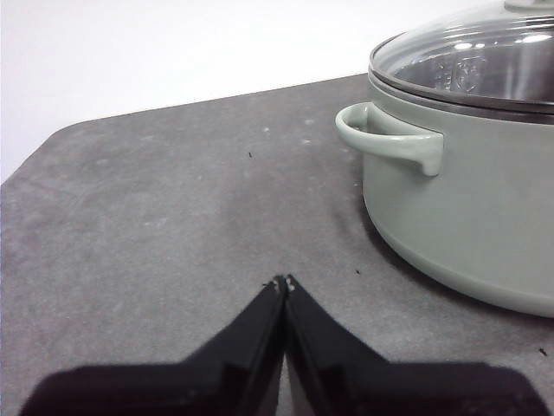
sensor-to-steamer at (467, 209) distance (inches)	9
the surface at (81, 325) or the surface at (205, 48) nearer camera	surface at (81, 325)
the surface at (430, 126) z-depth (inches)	8
